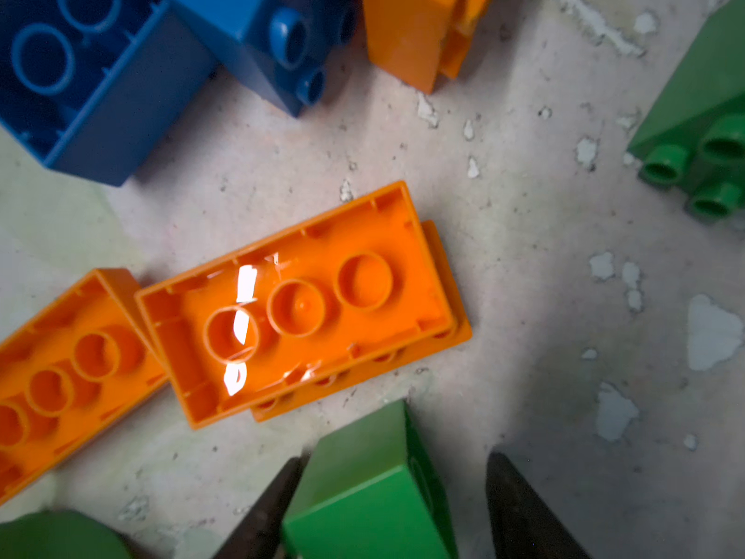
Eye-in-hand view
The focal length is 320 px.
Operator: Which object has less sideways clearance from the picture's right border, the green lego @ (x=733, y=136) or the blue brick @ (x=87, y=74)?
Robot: the green lego
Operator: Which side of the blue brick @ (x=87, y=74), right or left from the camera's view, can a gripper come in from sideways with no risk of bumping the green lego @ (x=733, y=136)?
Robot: left
